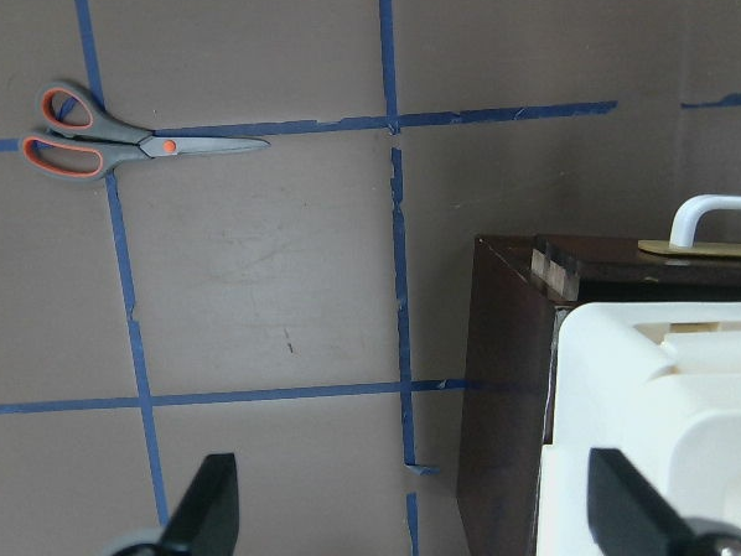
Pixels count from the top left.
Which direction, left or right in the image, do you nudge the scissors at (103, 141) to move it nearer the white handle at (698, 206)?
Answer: Right
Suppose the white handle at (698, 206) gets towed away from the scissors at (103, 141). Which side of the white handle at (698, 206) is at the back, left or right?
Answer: Left
